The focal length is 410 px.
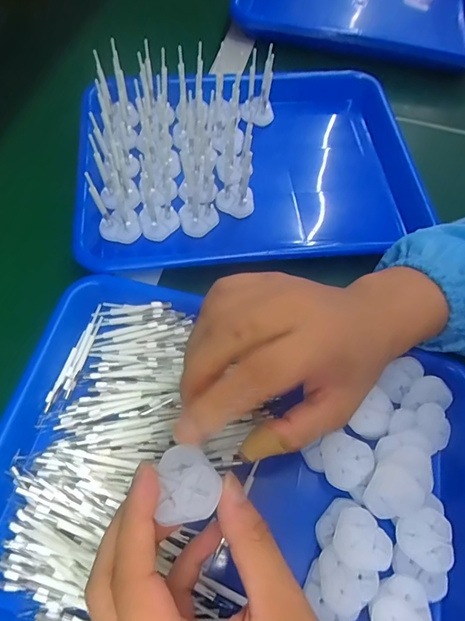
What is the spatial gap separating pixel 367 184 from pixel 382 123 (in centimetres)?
10.7

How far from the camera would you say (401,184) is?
42.8 cm

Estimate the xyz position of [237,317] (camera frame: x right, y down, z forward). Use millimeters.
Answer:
(3, 4, 215)

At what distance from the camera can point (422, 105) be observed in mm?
533

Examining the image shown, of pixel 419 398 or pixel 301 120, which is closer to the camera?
pixel 419 398

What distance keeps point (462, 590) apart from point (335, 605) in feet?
0.301

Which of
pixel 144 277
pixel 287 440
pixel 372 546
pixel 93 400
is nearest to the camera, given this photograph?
pixel 287 440

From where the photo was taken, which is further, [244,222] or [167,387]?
[244,222]

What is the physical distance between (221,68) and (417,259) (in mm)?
449

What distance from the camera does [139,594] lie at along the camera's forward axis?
0.165 metres

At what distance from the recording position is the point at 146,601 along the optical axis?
16.4 centimetres

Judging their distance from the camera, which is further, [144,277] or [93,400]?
[144,277]

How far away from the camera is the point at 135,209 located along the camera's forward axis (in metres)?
0.387

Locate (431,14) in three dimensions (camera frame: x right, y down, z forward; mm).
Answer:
(311, -461, 638)

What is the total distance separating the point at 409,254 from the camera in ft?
1.019

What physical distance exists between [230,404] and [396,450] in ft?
0.494

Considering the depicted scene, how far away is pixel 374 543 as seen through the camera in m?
0.261

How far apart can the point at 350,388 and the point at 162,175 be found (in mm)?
279

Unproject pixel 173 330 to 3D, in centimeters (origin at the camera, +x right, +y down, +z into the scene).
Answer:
(-4.7, 1.6, 32.4)

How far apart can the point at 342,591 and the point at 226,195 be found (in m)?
0.327

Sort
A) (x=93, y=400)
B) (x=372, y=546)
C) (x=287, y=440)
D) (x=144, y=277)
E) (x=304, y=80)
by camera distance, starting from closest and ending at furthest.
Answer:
1. (x=287, y=440)
2. (x=372, y=546)
3. (x=93, y=400)
4. (x=144, y=277)
5. (x=304, y=80)

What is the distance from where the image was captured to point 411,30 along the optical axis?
67.5 cm

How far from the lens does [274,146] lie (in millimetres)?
453
